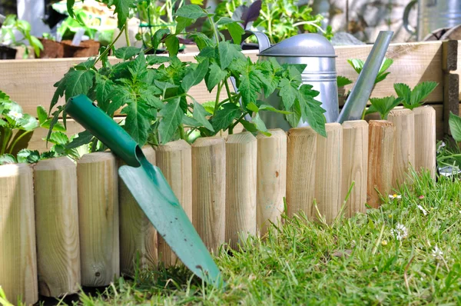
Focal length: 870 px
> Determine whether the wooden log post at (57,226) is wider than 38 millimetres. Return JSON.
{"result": true}
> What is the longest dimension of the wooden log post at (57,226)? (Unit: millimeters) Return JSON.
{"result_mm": 188}
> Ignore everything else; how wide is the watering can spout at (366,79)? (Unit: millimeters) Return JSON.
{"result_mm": 29}
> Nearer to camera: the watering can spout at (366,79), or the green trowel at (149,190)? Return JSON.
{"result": "green trowel"}
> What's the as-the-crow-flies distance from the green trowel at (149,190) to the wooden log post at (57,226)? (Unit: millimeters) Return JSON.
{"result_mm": 135}
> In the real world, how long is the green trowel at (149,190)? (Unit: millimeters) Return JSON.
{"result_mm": 324}
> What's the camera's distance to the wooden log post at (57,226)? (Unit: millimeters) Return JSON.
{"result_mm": 1197}
